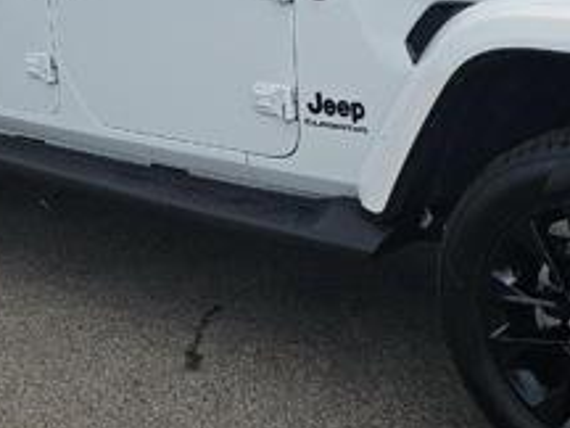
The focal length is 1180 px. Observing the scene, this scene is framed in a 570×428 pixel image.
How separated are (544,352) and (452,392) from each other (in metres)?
0.56

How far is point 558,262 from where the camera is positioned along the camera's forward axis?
2.71m

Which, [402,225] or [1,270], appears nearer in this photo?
[402,225]

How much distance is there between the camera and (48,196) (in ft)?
17.4

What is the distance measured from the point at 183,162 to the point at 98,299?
0.77 metres

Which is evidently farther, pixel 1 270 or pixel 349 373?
pixel 1 270

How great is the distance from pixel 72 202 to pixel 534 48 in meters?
3.08

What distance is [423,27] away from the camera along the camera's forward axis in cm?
293

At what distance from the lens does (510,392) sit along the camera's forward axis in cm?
288

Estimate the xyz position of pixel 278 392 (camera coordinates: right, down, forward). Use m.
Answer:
(-0.02, 0.51, 3.44)

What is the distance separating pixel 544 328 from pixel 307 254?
1697mm

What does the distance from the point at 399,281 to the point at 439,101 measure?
1497mm

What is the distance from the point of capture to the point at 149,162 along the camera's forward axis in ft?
12.3

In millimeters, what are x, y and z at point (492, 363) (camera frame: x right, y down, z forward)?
(503, 359, 2880)

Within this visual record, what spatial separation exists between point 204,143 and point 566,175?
127cm

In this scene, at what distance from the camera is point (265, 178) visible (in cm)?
341

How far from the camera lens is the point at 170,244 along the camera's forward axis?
4.63m

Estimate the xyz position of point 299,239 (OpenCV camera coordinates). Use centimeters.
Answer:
(4, 6, 314)

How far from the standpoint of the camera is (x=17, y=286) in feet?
14.2

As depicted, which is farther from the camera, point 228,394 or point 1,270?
point 1,270

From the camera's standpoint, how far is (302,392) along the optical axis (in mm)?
3430
